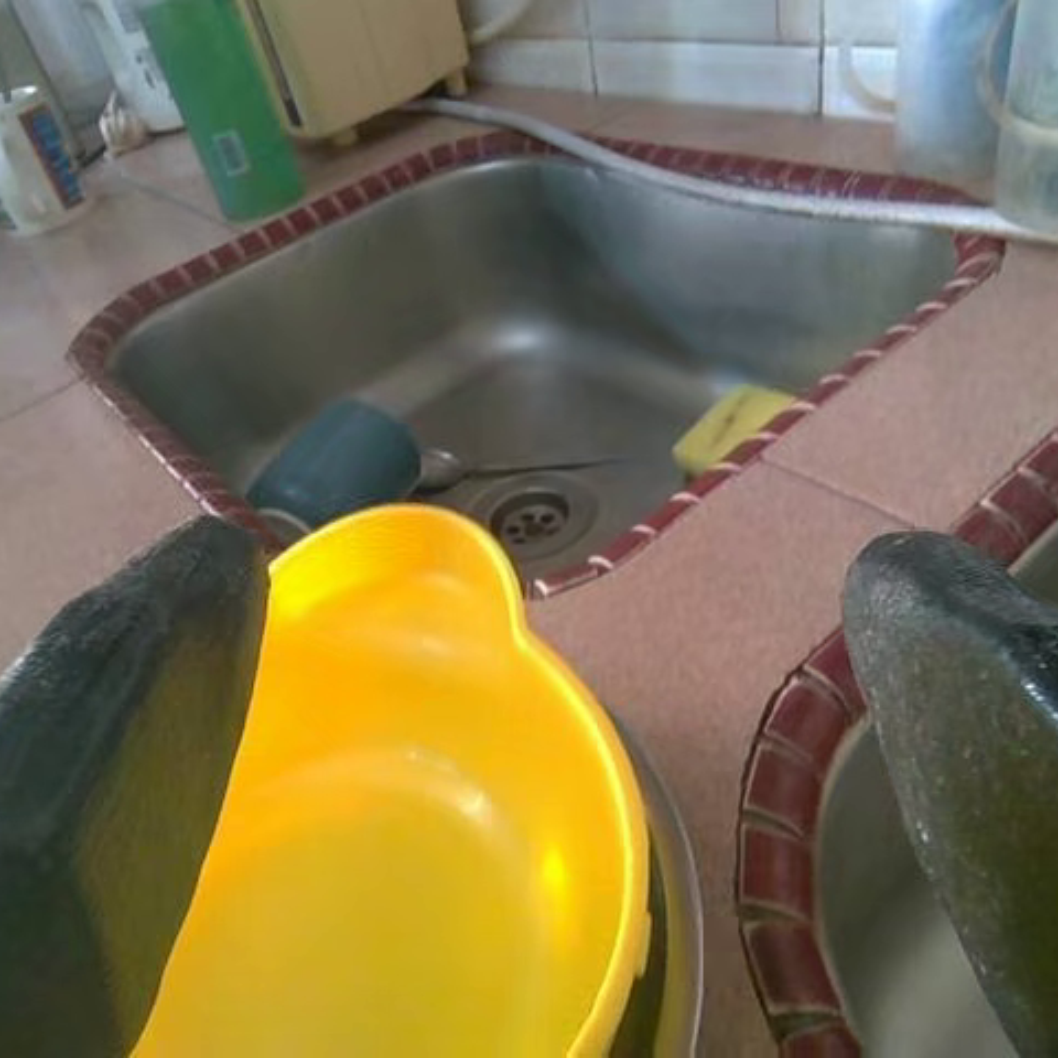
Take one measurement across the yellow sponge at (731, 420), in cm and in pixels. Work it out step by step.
True size ≈ 7.1 cm
Edge pixels: (679, 465), (769, 388)
Size in the image = sqrt((769 - 679)^2 + (465 - 388)^2) = 118 px
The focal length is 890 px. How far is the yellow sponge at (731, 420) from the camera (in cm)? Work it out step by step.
Depth = focal length * true size / size in the image = 890 * 7.1 / 118 = 53.6 cm
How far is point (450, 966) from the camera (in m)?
0.155
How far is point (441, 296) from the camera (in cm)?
66.3
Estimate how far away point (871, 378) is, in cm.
31.0
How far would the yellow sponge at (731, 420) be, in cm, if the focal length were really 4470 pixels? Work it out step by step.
Depth = focal length * true size / size in the image = 4470 * 7.1 / 118 = 269.0 cm
